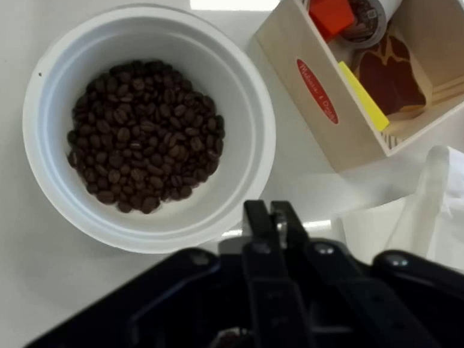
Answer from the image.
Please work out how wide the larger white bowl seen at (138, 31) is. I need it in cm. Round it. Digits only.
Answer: 15
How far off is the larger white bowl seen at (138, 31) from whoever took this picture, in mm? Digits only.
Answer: 283
